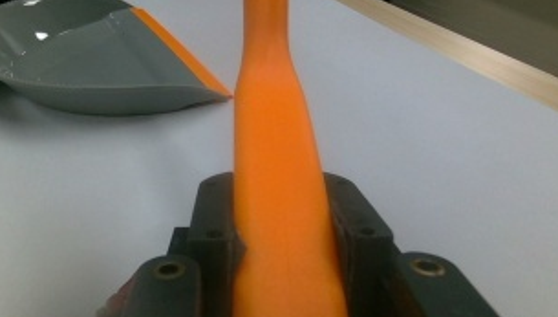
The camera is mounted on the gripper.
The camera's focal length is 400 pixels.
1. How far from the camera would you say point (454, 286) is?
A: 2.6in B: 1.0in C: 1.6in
A
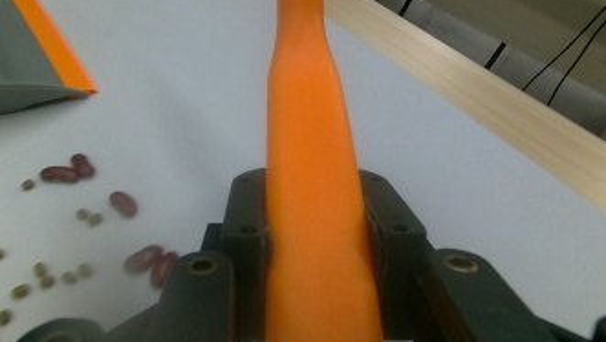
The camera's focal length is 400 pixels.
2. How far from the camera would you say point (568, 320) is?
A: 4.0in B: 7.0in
B
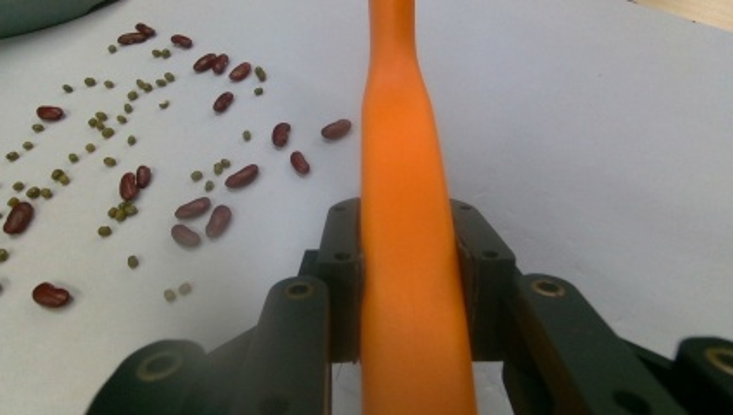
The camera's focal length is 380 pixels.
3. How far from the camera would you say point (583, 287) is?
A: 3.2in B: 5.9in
B
